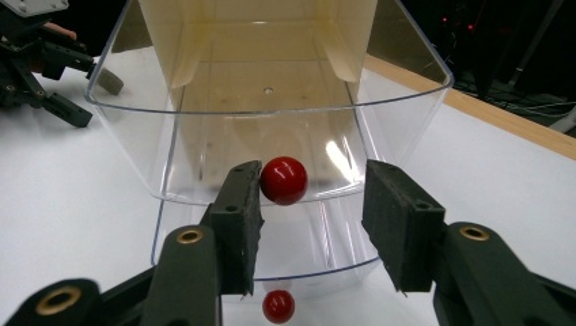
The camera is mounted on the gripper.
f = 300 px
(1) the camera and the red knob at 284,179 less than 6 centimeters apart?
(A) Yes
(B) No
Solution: B
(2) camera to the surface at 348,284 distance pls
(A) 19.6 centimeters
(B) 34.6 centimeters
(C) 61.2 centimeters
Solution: A
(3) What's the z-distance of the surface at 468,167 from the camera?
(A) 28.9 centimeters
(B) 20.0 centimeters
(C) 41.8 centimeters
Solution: A
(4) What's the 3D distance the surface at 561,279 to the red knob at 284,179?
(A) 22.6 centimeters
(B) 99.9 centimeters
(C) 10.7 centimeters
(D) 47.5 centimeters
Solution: A
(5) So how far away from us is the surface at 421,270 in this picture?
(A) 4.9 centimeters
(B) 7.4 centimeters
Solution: B
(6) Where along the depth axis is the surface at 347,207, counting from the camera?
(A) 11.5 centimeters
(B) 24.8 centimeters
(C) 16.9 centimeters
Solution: B
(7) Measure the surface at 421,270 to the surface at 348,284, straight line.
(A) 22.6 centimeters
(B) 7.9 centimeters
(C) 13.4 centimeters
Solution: C
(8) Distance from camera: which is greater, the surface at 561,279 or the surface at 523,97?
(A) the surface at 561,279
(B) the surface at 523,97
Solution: B
